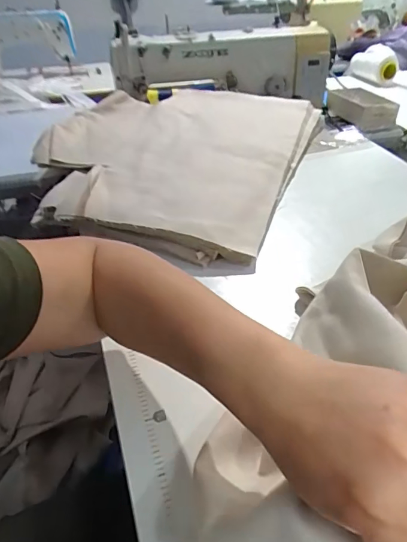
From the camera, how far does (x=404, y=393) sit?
0.617ft

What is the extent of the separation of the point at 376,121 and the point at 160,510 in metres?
0.93

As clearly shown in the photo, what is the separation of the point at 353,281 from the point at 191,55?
2.291ft

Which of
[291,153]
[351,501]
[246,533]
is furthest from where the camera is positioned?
[291,153]

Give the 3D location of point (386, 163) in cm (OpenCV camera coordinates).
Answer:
(29.4, -17.3, 68.1)

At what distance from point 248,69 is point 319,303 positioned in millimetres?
674

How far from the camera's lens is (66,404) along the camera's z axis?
71.9 cm

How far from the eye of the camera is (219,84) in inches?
37.42

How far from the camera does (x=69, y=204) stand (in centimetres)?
56.2

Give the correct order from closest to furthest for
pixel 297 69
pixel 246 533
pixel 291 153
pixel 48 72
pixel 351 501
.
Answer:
1. pixel 351 501
2. pixel 246 533
3. pixel 291 153
4. pixel 297 69
5. pixel 48 72

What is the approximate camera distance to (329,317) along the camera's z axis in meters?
0.40

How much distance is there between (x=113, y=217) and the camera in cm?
53.2

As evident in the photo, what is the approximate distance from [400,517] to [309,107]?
0.73m

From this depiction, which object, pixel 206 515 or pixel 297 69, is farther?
pixel 297 69

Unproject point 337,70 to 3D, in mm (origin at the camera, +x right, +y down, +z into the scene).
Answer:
(416, -620, 1316)

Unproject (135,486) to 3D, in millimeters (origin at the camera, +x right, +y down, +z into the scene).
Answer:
(-52, 163, 322)

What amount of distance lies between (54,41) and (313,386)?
1854 mm

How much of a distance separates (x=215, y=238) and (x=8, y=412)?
18.22 inches

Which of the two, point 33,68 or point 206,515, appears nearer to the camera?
point 206,515

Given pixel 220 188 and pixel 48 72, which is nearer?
pixel 220 188

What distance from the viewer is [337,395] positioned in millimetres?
200

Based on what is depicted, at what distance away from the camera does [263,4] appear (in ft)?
3.37

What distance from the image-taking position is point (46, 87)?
57.95 inches
